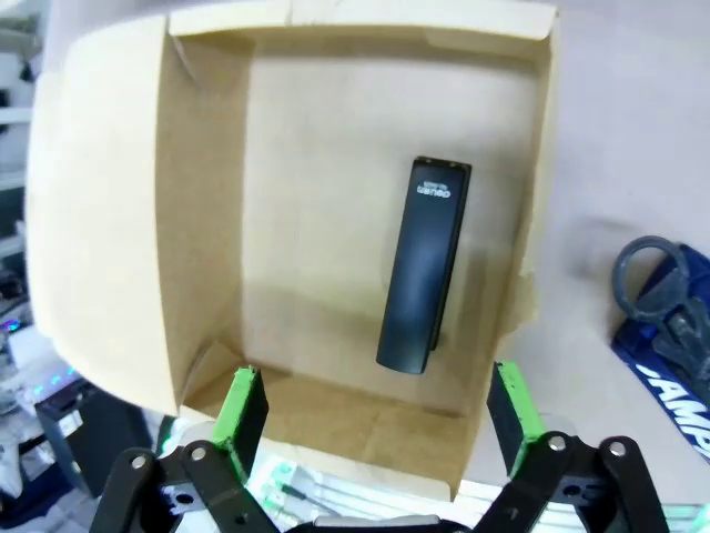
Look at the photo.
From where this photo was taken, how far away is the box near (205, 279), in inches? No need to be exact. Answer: approx. 10 inches
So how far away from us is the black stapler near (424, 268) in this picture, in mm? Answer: approx. 210 millimeters
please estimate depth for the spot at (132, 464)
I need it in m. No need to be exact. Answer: approx. 0.09 meters
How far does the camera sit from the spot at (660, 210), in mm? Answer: approx. 191 millimeters
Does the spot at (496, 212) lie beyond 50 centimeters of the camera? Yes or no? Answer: no
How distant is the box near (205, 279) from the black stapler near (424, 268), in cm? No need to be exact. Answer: approx. 14 centimeters
